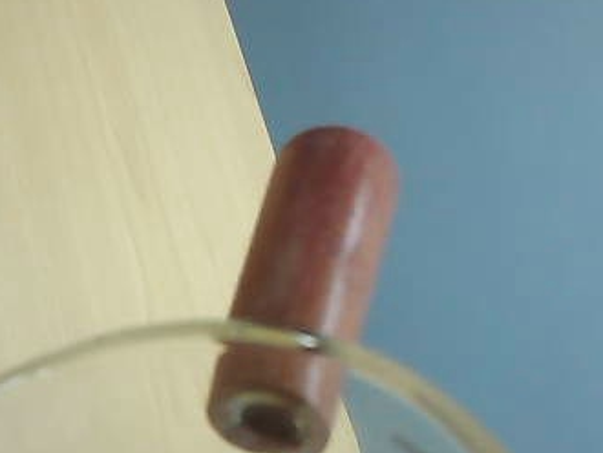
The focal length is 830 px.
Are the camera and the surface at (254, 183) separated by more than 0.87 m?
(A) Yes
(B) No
B
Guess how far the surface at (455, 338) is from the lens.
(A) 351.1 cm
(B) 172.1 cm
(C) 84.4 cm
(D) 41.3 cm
B
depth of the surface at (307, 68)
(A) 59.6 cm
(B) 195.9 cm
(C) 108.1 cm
B
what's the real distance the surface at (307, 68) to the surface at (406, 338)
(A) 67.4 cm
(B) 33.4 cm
A
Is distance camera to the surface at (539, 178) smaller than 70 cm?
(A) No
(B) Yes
A
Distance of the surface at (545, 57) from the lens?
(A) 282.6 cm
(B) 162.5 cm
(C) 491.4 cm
B
